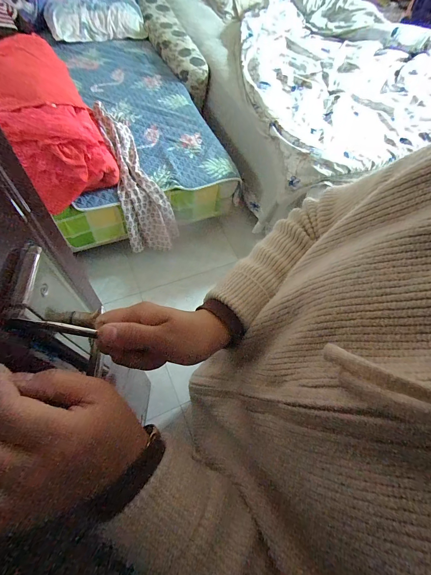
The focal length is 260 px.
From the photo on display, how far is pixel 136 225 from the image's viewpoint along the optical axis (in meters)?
1.21

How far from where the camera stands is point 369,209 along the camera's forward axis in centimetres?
19.8

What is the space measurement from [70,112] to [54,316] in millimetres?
948

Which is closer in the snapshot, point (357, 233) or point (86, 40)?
point (357, 233)

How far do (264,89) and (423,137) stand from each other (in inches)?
33.58

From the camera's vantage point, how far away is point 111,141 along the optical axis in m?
1.14

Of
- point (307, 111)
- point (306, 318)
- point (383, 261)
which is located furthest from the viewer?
point (307, 111)

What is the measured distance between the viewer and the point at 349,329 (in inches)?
6.46

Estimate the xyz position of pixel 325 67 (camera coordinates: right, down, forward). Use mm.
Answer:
(647, -1290, 1535)

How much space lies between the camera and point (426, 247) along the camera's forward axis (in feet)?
0.50

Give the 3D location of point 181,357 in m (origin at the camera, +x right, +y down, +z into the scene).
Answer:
(-0.030, 0.062, 0.234)

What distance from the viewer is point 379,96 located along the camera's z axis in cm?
147.4

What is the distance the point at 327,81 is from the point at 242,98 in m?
0.50

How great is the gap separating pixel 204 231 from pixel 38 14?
150.5 centimetres

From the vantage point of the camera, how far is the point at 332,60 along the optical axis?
5.196ft

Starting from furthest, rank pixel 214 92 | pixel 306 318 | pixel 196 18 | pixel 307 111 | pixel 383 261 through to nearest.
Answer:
pixel 196 18
pixel 214 92
pixel 307 111
pixel 306 318
pixel 383 261

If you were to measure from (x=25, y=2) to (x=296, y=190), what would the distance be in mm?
1766

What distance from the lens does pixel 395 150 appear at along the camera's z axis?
4.158 feet

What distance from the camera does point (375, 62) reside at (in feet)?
5.30

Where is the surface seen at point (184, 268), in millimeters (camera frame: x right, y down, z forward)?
(-178, -113, 1523)

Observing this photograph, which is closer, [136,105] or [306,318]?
[306,318]

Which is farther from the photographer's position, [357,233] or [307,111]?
[307,111]

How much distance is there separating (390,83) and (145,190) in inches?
62.75
